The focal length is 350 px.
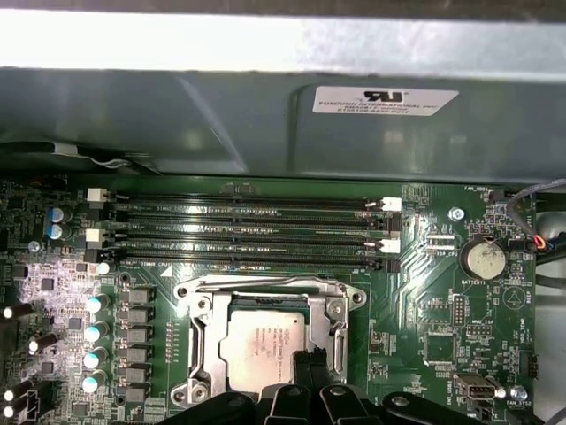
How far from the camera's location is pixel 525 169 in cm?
15.0

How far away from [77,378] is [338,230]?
16.2 cm

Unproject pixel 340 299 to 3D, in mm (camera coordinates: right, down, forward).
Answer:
(31, 43, 183)

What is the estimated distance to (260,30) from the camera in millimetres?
41

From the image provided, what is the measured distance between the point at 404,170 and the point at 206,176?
0.101 meters

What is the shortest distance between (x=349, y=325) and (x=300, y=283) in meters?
0.035

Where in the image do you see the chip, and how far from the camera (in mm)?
(261,343), 180 mm

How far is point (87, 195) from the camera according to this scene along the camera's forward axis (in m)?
0.191

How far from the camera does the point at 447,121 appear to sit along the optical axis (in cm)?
9.1

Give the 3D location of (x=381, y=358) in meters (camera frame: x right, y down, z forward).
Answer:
(0.054, 0.075, 0.187)

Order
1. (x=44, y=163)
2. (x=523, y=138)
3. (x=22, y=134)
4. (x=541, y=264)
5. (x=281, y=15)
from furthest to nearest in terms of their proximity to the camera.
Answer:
(x=541, y=264) → (x=44, y=163) → (x=22, y=134) → (x=523, y=138) → (x=281, y=15)

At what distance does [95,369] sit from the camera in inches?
7.38

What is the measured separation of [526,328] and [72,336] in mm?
246

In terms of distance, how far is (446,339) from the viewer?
187 mm

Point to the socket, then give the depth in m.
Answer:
(266, 306), 0.184 m

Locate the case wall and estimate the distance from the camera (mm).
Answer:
(266, 116), 92 mm

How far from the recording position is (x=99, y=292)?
0.621ft

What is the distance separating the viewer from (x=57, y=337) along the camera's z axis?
18.9 centimetres

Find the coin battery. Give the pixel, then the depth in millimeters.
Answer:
[485,258], 181 millimeters

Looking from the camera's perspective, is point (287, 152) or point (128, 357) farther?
point (128, 357)

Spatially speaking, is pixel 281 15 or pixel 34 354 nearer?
pixel 281 15
